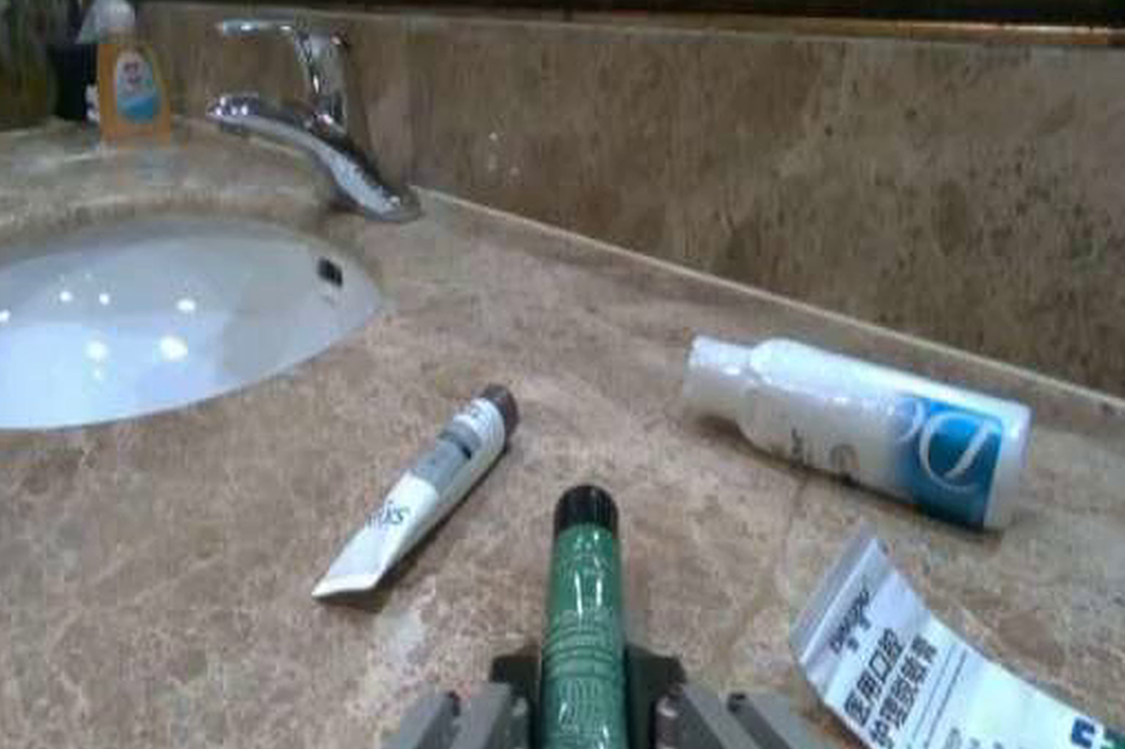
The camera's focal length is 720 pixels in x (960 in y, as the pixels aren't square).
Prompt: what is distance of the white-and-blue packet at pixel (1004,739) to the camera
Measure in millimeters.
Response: 205 millimeters

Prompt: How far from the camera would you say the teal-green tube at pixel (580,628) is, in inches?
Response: 8.4 inches

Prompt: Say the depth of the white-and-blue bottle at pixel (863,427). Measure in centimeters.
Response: 29.4 centimeters

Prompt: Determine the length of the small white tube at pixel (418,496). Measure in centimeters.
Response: 11.0 centimeters

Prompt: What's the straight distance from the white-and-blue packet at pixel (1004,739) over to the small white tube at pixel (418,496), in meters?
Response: 0.203 meters

